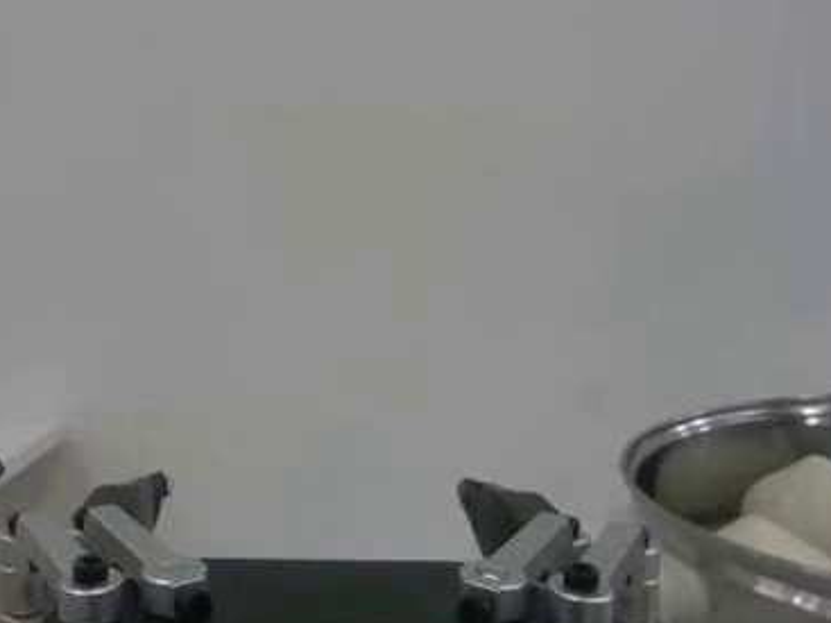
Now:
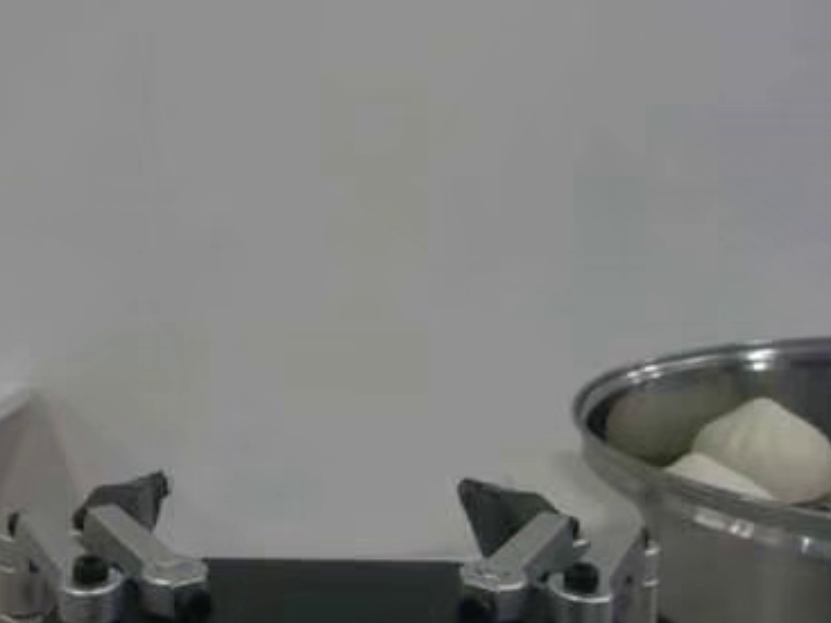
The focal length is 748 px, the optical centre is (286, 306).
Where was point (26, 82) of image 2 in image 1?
[64, 127]
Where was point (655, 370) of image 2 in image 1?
[704, 423]
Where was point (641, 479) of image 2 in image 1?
[696, 544]
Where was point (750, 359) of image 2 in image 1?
[804, 413]
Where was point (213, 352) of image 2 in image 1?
[246, 395]
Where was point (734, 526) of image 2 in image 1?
[797, 598]
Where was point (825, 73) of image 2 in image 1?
out of view
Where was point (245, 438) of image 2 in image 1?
[277, 483]
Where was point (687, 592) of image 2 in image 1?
out of view
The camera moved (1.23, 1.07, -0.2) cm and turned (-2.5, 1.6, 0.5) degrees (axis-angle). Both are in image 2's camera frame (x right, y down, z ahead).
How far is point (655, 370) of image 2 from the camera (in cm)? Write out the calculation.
Match in image 1: (704, 423)
Lens distortion: small
Corrected for the turn = (704, 423) rotated by (2.5, -1.6, -0.5) degrees = (676, 385)
Shift in x = 676 - 655 = 21 px
Pixels from centre = 676 - 286 = 390 px
Depth = (focal length · move right - pixels from centre · move ahead) / shift = (748 · 1.23 - 390 · (-0.2)) / 21 = (920.04 - (-78)) / 21 = 998.04 / 21 = 47.5 cm
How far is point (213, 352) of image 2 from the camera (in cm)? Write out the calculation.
Match in image 1: (246, 395)
Lens distortion: small
Corrected for the turn = (246, 395) rotated by (2.5, -1.6, -0.5) degrees = (226, 363)
Shift in x = 226 - 213 = 13 px
Pixels from centre = 226 - 286 = -60 px
Depth = (focal length · move right - pixels from centre · move ahead) / shift = (748 · 1.23 - (-60) · (-0.2)) / 13 = (920.04 - 12) / 13 = 908.04 / 13 = 69.8 cm
